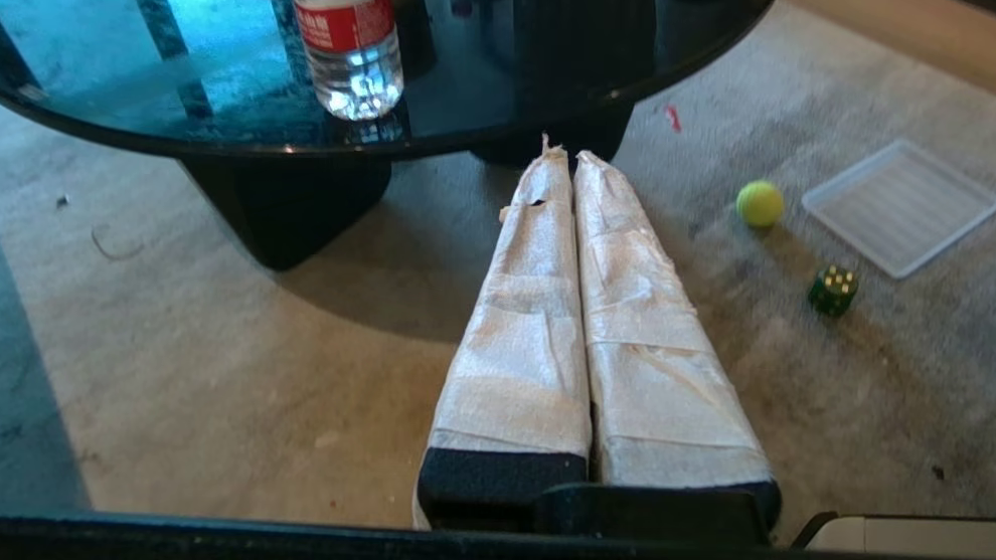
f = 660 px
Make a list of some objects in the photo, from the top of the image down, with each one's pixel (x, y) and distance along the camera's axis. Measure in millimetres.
- yellow-green tennis ball: [761, 204]; 971 mm
- green dice: [833, 290]; 863 mm

